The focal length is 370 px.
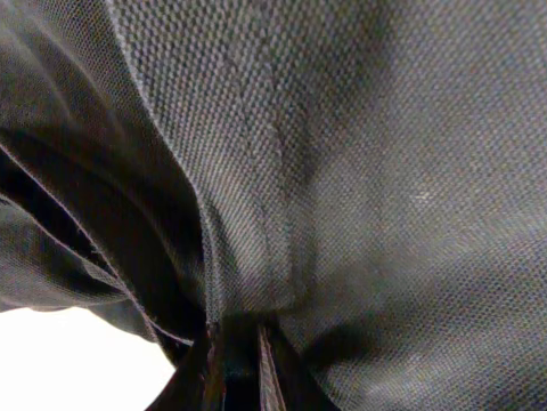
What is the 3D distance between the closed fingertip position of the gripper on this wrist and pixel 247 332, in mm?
4

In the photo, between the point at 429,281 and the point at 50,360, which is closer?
the point at 429,281

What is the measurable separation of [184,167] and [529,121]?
0.242ft

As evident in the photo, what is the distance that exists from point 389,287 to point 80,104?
0.11m

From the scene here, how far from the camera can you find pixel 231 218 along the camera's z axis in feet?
0.29

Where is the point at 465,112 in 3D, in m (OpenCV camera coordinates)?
(0.040, -0.020, 0.080)

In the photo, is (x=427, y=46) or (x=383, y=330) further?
(x=383, y=330)

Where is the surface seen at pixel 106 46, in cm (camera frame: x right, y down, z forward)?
(-4.6, -4.4, 9.8)

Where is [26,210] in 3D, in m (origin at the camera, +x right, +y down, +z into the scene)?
(-0.078, 0.002, 0.112)

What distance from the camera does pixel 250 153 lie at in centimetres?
8.2

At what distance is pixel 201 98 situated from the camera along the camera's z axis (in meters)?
0.08

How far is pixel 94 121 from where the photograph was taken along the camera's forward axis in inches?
4.45

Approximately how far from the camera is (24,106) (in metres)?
0.12

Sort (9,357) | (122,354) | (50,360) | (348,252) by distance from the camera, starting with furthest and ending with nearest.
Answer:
1. (9,357)
2. (50,360)
3. (122,354)
4. (348,252)

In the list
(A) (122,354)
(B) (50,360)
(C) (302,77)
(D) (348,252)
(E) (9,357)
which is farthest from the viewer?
(E) (9,357)

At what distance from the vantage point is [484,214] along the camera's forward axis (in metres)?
0.09

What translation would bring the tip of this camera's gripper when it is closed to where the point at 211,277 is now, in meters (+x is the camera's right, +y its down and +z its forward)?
(-0.010, -0.016, 0.002)

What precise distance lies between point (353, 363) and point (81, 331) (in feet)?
0.52

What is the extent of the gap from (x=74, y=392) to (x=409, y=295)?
0.23 meters

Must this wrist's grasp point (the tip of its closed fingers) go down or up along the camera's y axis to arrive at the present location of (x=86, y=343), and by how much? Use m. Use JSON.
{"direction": "down", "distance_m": 0.042}

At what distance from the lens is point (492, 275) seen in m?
0.09

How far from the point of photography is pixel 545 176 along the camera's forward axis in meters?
0.08

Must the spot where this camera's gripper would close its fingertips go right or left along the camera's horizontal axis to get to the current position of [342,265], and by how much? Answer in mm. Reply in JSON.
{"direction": "right", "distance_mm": 24}

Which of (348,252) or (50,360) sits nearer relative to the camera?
(348,252)

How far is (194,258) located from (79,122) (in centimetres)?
5.8

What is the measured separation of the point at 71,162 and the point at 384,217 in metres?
0.10

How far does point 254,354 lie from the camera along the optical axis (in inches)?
3.87
